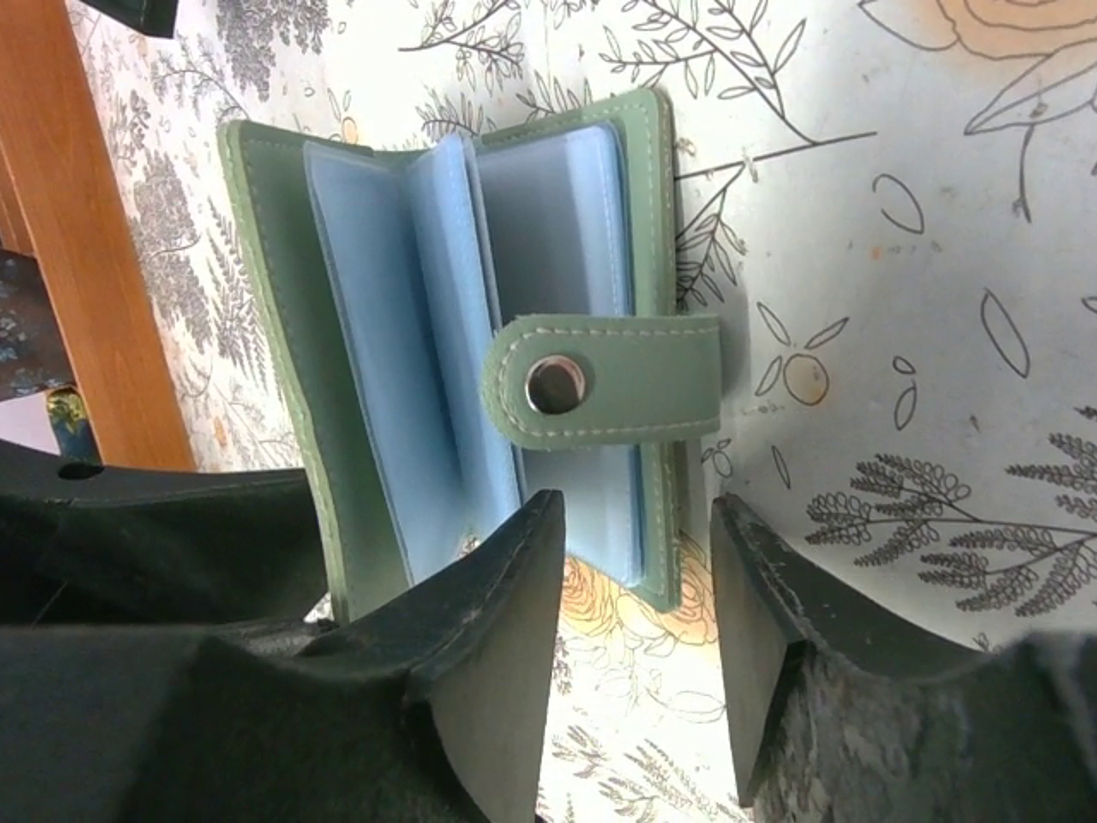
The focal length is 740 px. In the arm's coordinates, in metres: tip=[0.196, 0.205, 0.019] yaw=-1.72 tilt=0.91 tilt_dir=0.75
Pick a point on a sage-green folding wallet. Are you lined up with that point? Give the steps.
Sage-green folding wallet: at (496, 369)
Going straight down, the gripper lands at: (653, 503)
Offset right in the picture ≈ -0.001 m
Offset up in the picture ≈ 0.036 m
Picture right, in the arm's axes = (cos(yaw), sin(yaw)) = (cos(-1.72), sin(-1.72)) = (-0.149, -0.989)
Picture up, in the arm's axes = (-sin(yaw), cos(yaw)) = (0.989, -0.149)
Move = offset right × picture right + offset up × picture up = -0.001 × (-0.149, -0.989) + 0.036 × (0.989, -0.149) = (0.036, -0.004) m
Target = tip + move = (0.196, 0.205) + (0.036, -0.004) = (0.232, 0.201) m
Distance to move = √(0.036² + (-0.004)²) = 0.036 m
Lined up (within 0.02 m)? 0.036 ≥ 0.02, so no
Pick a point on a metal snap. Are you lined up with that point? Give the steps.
Metal snap: at (556, 386)
Going straight down, the gripper lands at: (653, 503)
Offset right in the picture ≈ 0.003 m
Offset up in the picture ≈ 0.032 m
Picture right, in the arm's axes = (cos(yaw), sin(yaw)) = (cos(-1.72), sin(-1.72)) = (-0.149, -0.989)
Picture up, in the arm's axes = (-sin(yaw), cos(yaw)) = (0.989, -0.149)
Move = offset right × picture right + offset up × picture up = 0.003 × (-0.149, -0.989) + 0.032 × (0.989, -0.149) = (0.031, -0.008) m
Target = tip + move = (0.196, 0.205) + (0.031, -0.008) = (0.227, 0.197) m
Distance to move = √(0.031² + (-0.008)²) = 0.032 m
Lined up (within 0.02 m)? 0.032 ≥ 0.02, so no
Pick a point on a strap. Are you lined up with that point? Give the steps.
Strap: at (641, 359)
Going straight down, the gripper lands at: (653, 503)
Offset right in the picture ≈ 0.008 m
Offset up in the picture ≈ 0.035 m
Picture right, in the arm's axes = (cos(yaw), sin(yaw)) = (cos(-1.72), sin(-1.72)) = (-0.149, -0.989)
Picture up, in the arm's axes = (-sin(yaw), cos(yaw)) = (0.989, -0.149)
Move = offset right × picture right + offset up × picture up = 0.008 × (-0.149, -0.989) + 0.035 × (0.989, -0.149) = (0.033, -0.013) m
Target = tip + move = (0.196, 0.205) + (0.033, -0.013) = (0.229, 0.192) m
Distance to move = √(0.033² + (-0.013)²) = 0.035 m
Lined up (within 0.02 m)? 0.035 ≥ 0.02, so no
